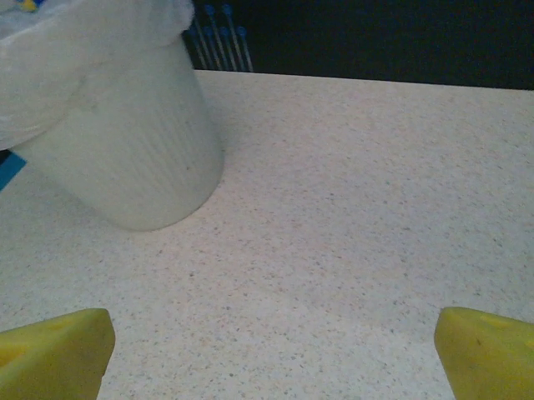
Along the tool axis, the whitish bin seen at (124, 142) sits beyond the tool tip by 27 centimeters.
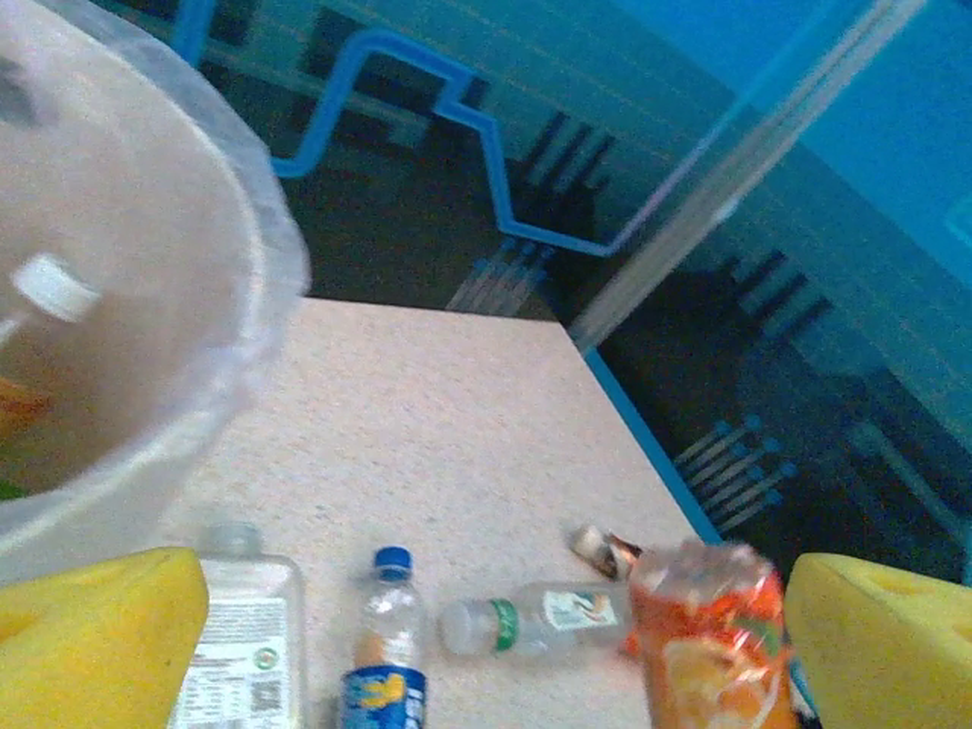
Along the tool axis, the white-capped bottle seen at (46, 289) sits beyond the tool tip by 17 centimeters.
